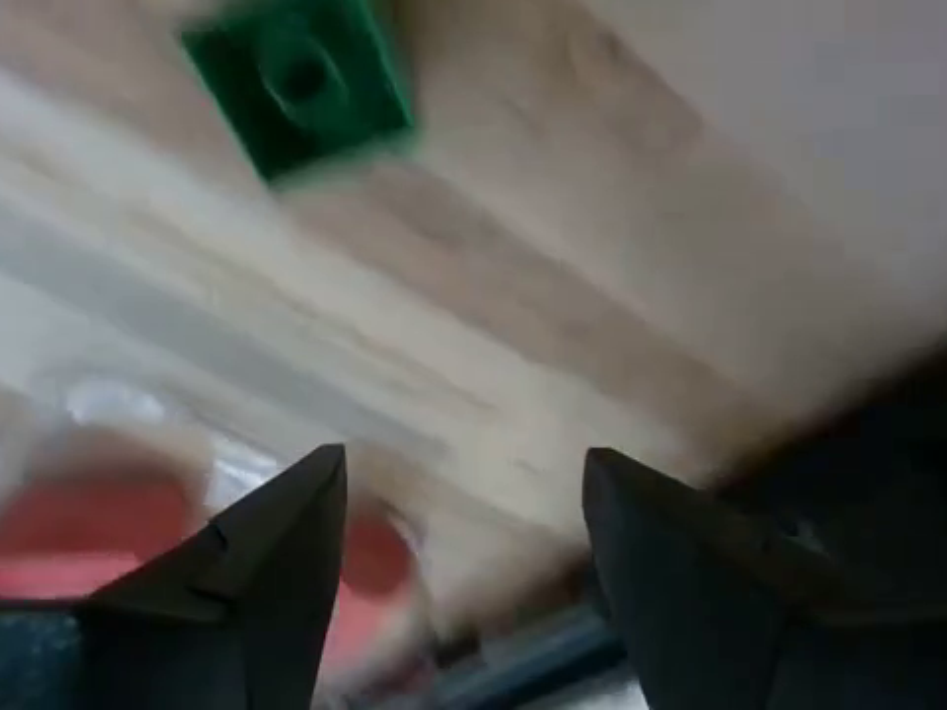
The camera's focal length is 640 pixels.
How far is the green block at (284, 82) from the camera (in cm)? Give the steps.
Physical span ~ 3.2 cm
Edges: (219, 109), (393, 39)
Apparent span = sqrt((393 - 219)**2 + (109 - 39)**2) = 188 px
Distance from the camera = focal length * physical span / apparent span = 640 * 3.2 / 188 = 10.9 cm
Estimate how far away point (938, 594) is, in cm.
14.8
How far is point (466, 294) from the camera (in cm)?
16.6
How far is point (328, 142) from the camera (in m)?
0.113
